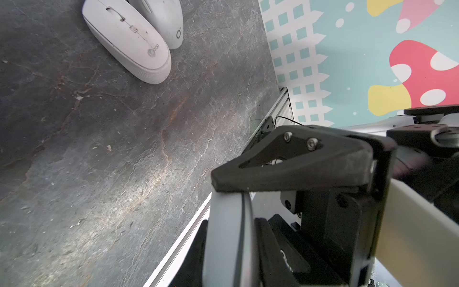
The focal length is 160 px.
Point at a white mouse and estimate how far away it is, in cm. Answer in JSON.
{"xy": [128, 36], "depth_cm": 17.9}
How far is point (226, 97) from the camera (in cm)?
35.1
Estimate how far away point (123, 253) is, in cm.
19.1
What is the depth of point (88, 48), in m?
0.172
